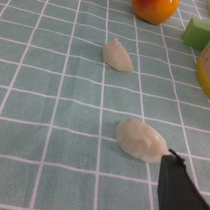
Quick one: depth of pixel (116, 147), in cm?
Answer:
Its depth is about 25.3 cm.
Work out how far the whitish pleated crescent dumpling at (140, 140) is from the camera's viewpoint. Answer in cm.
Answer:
I'd estimate 25.4 cm.
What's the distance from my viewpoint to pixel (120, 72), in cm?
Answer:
Roughly 34.0 cm.
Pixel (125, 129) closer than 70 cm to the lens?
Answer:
Yes
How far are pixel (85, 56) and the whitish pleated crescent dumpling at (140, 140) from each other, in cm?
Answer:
Close to 14.5 cm.
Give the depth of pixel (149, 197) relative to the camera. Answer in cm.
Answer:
About 22.6 cm from the camera.
